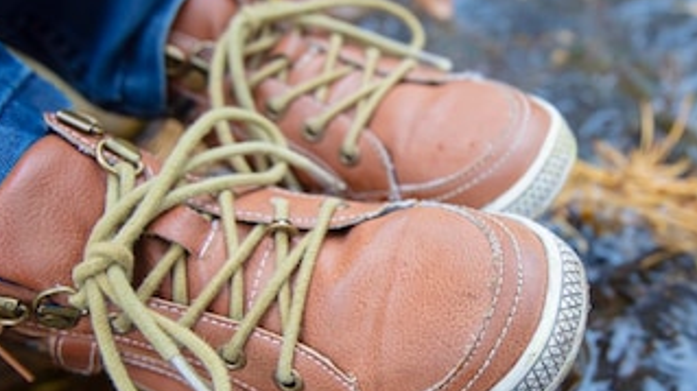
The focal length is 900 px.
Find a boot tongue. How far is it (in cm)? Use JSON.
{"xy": [40, 217], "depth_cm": 31.2}
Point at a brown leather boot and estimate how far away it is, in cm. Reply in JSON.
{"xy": [269, 293], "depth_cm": 32.8}
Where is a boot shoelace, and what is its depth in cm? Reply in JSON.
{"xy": [169, 274], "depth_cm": 33.7}
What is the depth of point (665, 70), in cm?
62.1
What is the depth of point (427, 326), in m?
0.318
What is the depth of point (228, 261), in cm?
33.3
